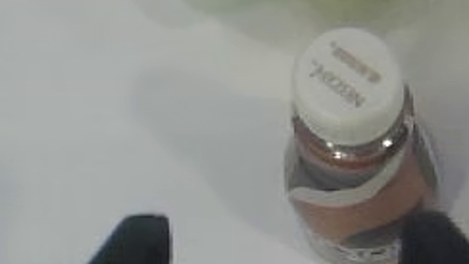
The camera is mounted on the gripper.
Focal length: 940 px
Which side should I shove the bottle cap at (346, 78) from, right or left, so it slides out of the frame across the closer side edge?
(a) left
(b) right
a
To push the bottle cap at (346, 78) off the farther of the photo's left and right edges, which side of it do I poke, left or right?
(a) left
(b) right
b
